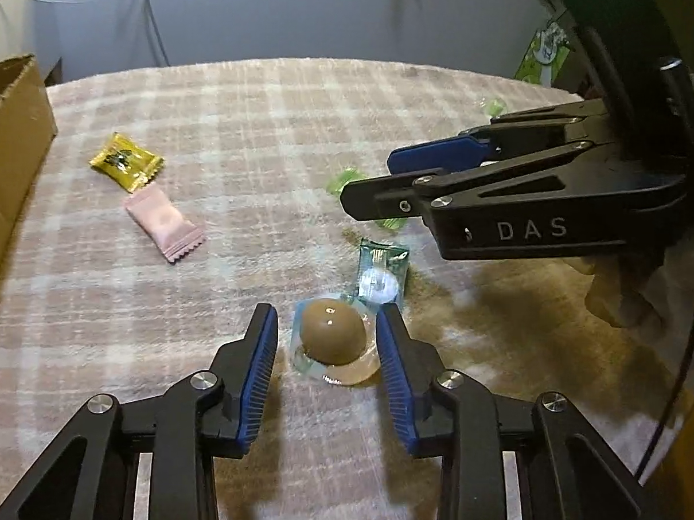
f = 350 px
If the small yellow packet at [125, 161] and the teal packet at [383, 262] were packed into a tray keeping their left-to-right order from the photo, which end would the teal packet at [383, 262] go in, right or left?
right
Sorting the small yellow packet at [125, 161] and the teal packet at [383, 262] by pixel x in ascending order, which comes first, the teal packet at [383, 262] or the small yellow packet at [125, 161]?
the small yellow packet
